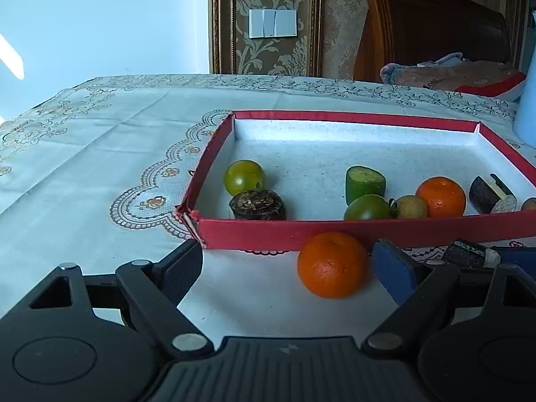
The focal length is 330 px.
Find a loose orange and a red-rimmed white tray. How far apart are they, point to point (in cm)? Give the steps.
Loose orange: pixel (331, 264), depth: about 17.8 cm
Red-rimmed white tray: pixel (376, 230), depth: about 20.8 cm
Offset across the image: about 3.6 cm
Depth offset = 20.8 - 17.8 = 3.0 cm
Straight-line distance = sqrt(offset across the image^2 + depth offset^2) = sqrt(3.6^2 + 3.0^2) = 4.7 cm
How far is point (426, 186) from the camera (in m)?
0.252
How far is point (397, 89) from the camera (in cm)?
64.4
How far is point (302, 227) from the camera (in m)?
0.205
